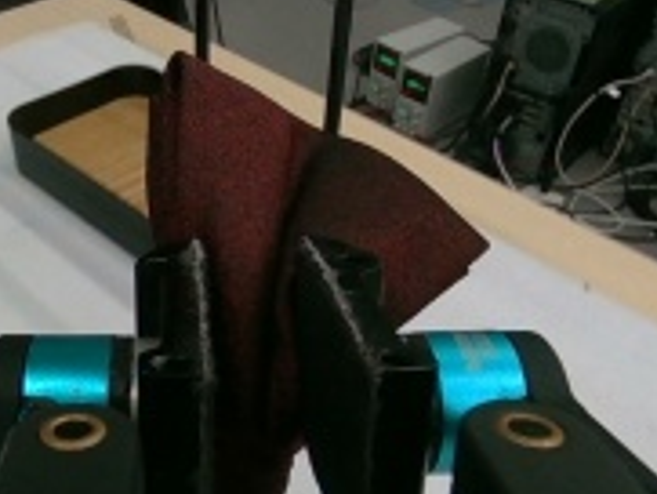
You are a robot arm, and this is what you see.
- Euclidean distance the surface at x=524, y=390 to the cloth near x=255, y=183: 5.3 centimeters
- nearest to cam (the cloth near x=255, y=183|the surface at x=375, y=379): the surface at x=375, y=379
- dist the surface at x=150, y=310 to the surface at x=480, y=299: 29.6 centimeters
